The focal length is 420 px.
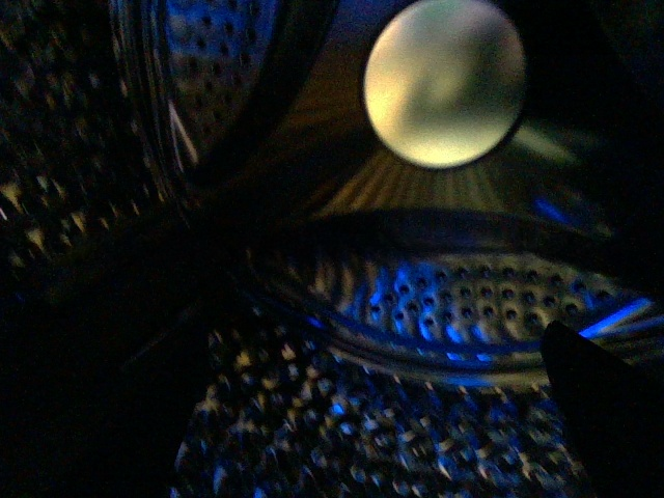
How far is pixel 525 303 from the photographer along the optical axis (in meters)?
0.342

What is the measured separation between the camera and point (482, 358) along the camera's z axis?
0.344m

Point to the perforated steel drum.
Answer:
[342, 435]

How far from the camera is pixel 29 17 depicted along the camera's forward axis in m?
0.271

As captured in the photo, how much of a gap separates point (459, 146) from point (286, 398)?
242 mm

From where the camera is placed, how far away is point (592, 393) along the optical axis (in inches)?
3.19

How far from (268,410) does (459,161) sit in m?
0.248

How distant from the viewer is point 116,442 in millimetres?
65

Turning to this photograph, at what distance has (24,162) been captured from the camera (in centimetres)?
28.3

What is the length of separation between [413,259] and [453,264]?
3.4 centimetres

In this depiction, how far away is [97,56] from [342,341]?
0.946 ft

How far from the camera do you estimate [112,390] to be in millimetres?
72

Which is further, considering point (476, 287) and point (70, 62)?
point (476, 287)

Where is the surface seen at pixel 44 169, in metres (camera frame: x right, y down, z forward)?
(-0.203, -0.060, 0.289)

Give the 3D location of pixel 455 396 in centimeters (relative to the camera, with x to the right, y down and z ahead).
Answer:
(10.2, 11.6, 33.7)

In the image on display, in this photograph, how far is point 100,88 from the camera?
30.4cm
